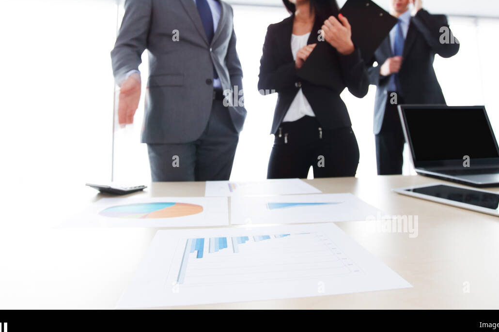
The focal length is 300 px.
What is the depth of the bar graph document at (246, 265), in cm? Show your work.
Edge pixels: (118, 302), (410, 285)
Actual size: about 34.4 cm
Size in the image = sqrt((410 - 118)^2 + (302 - 285)^2) = 292 px
Distance = focal length * actual size / size in the image = 300 * 34.4 / 292 = 35.3 cm
